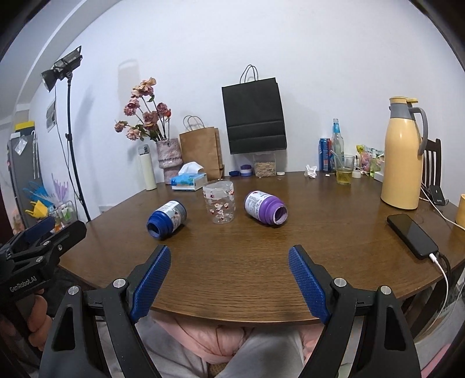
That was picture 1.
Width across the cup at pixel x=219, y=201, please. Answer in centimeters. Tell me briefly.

It measures about 6.7 centimeters.

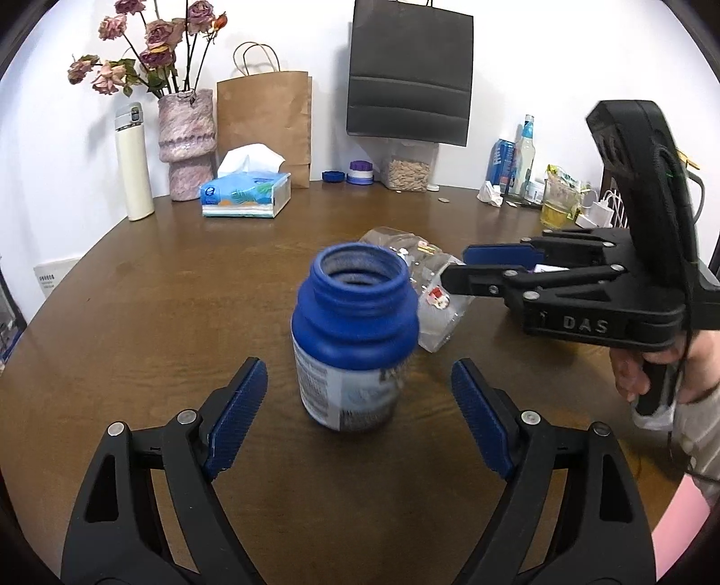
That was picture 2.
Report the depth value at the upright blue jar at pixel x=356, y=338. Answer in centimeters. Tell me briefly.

Approximately 10.4 centimeters.

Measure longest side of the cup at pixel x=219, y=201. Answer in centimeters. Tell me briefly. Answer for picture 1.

It's about 10.2 centimeters long.

